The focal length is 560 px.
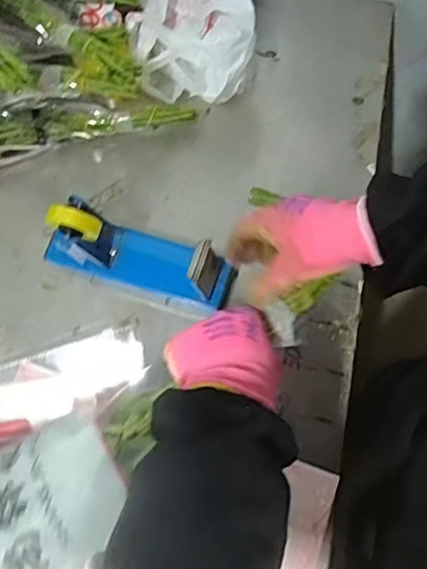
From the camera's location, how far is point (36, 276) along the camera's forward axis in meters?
0.654

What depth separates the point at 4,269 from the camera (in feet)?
2.167

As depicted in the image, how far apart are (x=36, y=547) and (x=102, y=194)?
381mm

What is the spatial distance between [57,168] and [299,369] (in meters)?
0.374

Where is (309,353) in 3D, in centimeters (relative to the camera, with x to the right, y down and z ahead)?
(10.6, 7.3, 63.7)

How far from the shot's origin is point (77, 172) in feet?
2.251

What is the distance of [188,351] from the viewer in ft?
1.464

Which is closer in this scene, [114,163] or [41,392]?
[41,392]

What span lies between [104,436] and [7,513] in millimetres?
83

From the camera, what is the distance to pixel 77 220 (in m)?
0.533

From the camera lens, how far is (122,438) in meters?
0.455

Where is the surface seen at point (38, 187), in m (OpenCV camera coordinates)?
(-0.214, -0.120, 0.685)

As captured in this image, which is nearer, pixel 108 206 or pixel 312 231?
pixel 312 231

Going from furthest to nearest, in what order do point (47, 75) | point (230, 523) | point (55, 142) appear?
point (55, 142), point (47, 75), point (230, 523)

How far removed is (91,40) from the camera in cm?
53.1

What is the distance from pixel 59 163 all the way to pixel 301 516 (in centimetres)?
47.6

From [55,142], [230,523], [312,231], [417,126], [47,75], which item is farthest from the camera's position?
[417,126]

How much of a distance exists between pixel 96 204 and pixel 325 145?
30.2 cm

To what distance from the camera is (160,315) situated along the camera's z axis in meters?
0.642

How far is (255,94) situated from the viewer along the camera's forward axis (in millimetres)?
705

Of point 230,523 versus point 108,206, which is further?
point 108,206

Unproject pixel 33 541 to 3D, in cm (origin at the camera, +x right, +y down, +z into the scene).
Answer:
(-12.6, 17.7, 43.0)

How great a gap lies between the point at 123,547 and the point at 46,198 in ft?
1.475
